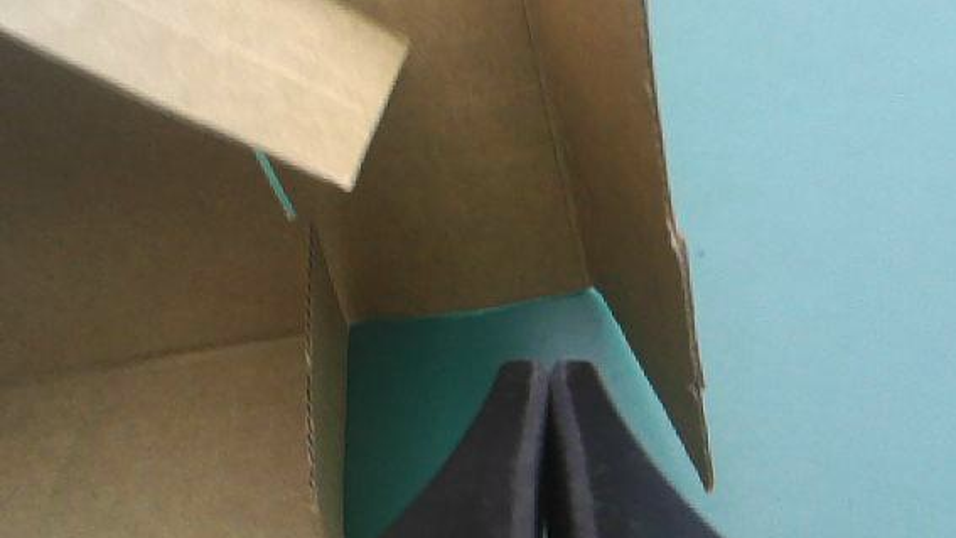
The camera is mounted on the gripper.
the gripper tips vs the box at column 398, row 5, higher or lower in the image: lower
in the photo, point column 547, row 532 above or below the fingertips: below
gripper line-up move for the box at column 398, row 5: left 4.5 cm, then up 3.9 cm
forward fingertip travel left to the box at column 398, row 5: 15.8 cm
